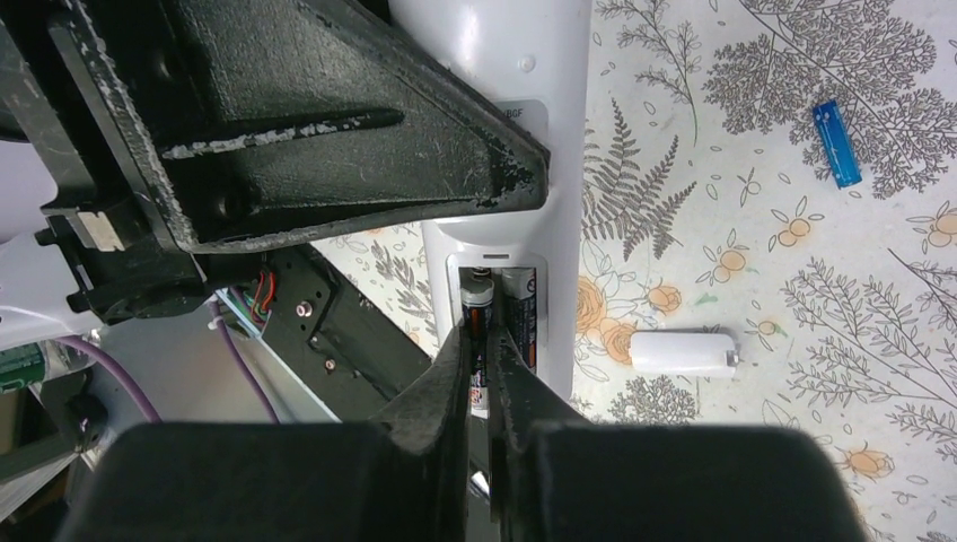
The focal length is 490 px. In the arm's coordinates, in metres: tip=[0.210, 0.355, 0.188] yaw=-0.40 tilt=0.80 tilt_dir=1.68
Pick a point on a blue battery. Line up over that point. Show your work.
Blue battery: at (828, 121)
Spot straight below the gripper: (615, 253)
Offset right in the picture ≈ 0.104 m
Offset up in the picture ≈ 0.073 m
Picture right, in the arm's axes = (cos(yaw), sin(yaw)) = (cos(-0.40), sin(-0.40)) = (0.921, -0.389)
Picture up, in the arm's axes = (-sin(yaw), cos(yaw)) = (0.389, 0.921)
Move = offset right · picture right + offset up · picture up = 0.104 · (0.921, -0.389) + 0.073 · (0.389, 0.921) = (0.124, 0.027) m
New position = tip + move = (0.210, 0.355) + (0.124, 0.027) = (0.334, 0.382) m
Distance to move = √(0.124² + 0.027²) = 0.127 m
Lined up to begin with (within 0.02 m)? 0.127 ≥ 0.02, so no
